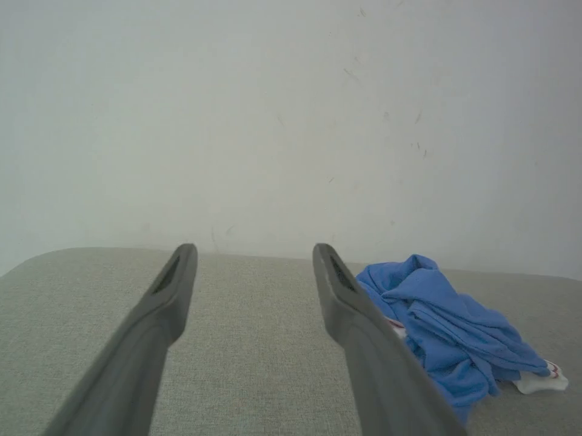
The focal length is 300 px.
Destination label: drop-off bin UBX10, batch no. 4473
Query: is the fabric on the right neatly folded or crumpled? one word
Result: Crumpled
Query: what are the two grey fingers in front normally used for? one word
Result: Gripping
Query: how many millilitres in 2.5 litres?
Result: 2500 ml
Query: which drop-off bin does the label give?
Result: Bin UBX10
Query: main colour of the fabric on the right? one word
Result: Blue
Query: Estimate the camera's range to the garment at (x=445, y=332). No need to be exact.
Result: approx. 27 cm
